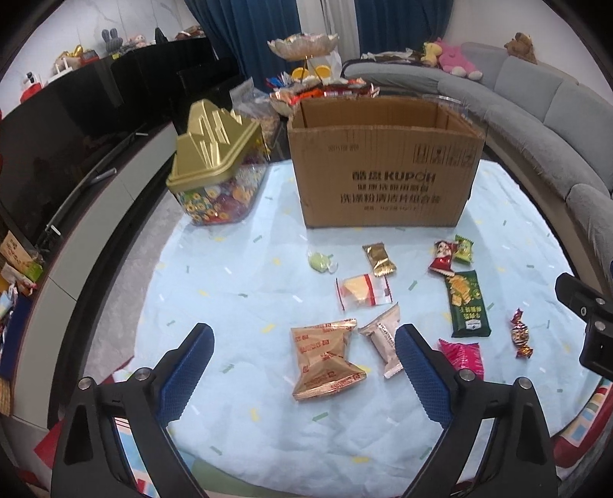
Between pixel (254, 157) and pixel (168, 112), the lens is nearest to pixel (254, 157).
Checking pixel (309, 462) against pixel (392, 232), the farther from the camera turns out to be pixel (392, 232).
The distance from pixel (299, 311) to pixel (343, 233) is 13 cm.
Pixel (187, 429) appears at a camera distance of 19 cm.
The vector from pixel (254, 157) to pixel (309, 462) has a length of 45 cm.
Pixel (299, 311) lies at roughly 26 cm from the camera.
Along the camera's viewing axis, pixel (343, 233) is 32 cm out.
